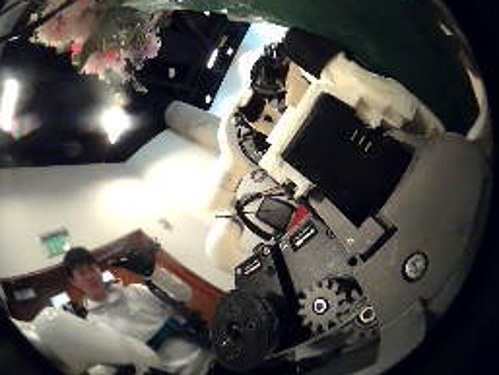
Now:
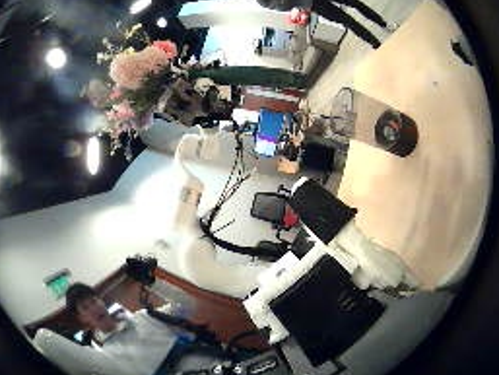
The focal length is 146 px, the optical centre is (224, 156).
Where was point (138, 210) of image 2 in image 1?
[148, 187]
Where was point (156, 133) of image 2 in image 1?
[180, 115]
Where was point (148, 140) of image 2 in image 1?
[171, 121]
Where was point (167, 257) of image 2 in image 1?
[167, 238]
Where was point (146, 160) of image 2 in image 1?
[165, 140]
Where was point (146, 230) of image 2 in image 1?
[152, 207]
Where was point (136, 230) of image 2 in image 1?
[143, 205]
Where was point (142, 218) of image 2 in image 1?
[150, 195]
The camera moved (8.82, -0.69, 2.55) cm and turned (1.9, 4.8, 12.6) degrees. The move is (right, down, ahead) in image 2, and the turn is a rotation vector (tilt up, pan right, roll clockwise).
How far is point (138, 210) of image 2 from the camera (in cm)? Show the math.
Same point in image 1: (148, 187)
Lens distortion: too large to triangulate
Depth by eye ≈ 184.7 cm
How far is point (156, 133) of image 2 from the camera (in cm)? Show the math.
Same point in image 1: (180, 115)
Lens distortion: small
Corrected for the turn = (180, 115) rotated by (-1.9, -4.8, -12.6) degrees = (159, 131)
Shift in x = 159 − 156 = 3 px, too small to triangulate
Depth by eye ≈ 258.4 cm
